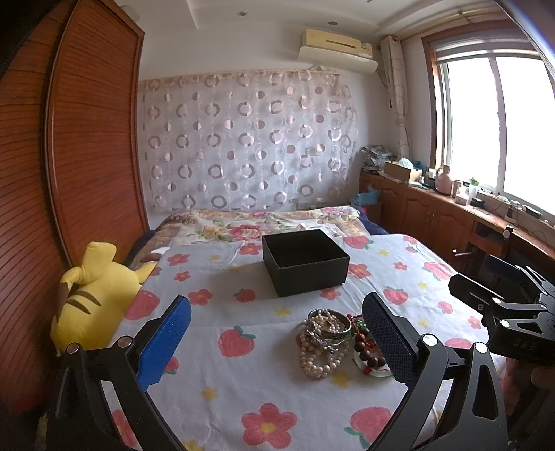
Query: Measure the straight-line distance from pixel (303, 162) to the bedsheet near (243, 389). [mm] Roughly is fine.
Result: Approx. 2181 millimeters.
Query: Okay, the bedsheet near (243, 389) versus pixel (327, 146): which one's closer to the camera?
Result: The bedsheet near (243, 389).
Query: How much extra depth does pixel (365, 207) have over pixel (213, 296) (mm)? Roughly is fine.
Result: Approx. 1553 millimeters.
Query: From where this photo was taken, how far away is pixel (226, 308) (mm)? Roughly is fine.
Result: Approx. 314 millimeters.
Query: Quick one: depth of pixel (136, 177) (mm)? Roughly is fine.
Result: Approx. 1058 millimeters.
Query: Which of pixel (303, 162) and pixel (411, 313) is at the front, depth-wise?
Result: Pixel (411, 313).
